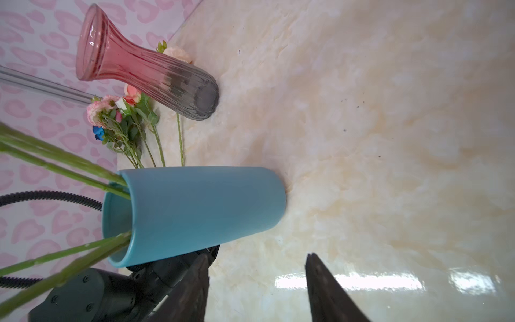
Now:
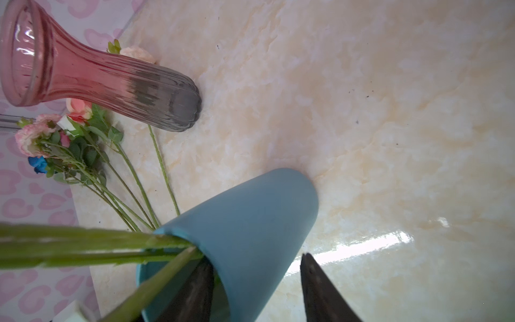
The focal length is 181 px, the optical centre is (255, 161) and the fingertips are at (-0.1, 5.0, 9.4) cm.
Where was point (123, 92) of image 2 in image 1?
[156, 82]
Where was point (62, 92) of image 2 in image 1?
[109, 74]
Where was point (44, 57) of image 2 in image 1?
[99, 47]
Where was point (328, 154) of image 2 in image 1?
[314, 157]
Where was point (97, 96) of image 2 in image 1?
[136, 82]
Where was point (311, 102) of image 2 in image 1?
[306, 107]
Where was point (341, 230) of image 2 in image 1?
[314, 232]
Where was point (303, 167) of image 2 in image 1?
[290, 166]
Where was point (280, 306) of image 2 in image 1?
[251, 292]
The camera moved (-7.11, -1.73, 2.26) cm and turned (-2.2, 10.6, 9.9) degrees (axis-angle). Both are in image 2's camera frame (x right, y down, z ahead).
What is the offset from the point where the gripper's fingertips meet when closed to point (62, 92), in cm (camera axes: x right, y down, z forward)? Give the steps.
Match in image 1: (109, 74)
Lens distortion: small
Without the rotation = (109, 74) rotated by (2.2, -10.6, -9.9) degrees = (21, 82)
Disparity in x = 21 - 62 = -41 px
Pixels from centre = 21 - 255 = -234 px
Depth = (focal length · move right - pixels from centre · move ahead) / disparity = (181 · (-7.11) - (-234) · 2.26) / (-41) = (-1286.91 - (-528.84)) / (-41) = -758.07 / (-41) = 18.5 cm
Right of the camera ≈ -19.9 cm
Down from the camera ≈ -6.7 cm
Offset = (right, down, depth) - fingertips = (-19.9, -6.7, 18.5) - (-0.1, 5.0, 9.4) = (-19.8, -11.7, 9.1) cm
Between the fingers? no
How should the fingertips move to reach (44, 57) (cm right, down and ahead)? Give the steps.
Match in image 1: (99, 47)
Lens distortion: small
Without the rotation = (99, 47) rotated by (2.2, -10.6, -9.9) degrees = (-2, 49)
Disparity in x = -2 - 44 = -46 px
Pixels from centre = -2 - 255 = -257 px
Depth = (focal length · move right - pixels from centre · move ahead) / disparity = (181 · (-7.11) - (-257) · 2.26) / (-46) = (-1286.91 - (-580.82)) / (-46) = -706.09 / (-46) = 15.3 cm
Right of the camera ≈ -18.0 cm
Down from the camera ≈ -8.3 cm
Offset = (right, down, depth) - fingertips = (-18.0, -8.3, 15.3) - (-0.1, 5.0, 9.4) = (-17.9, -13.3, 5.9) cm
Between the fingers? no
